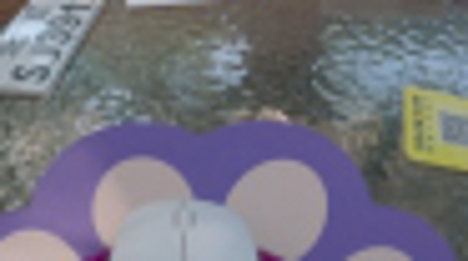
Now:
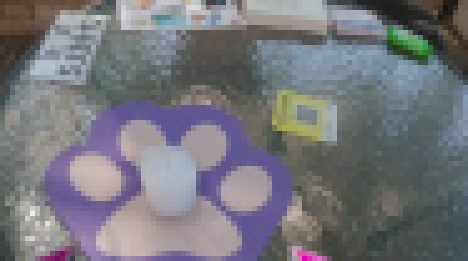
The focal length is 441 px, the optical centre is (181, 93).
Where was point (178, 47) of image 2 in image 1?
[222, 28]
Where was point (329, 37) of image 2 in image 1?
[450, 4]
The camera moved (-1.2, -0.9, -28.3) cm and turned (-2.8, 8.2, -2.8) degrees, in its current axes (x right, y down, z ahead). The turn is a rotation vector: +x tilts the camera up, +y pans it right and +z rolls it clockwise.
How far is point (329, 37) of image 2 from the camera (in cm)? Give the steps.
Same point in image 1: (450, 4)
Lens distortion: too large to triangulate
Depth ~ 73.9 cm
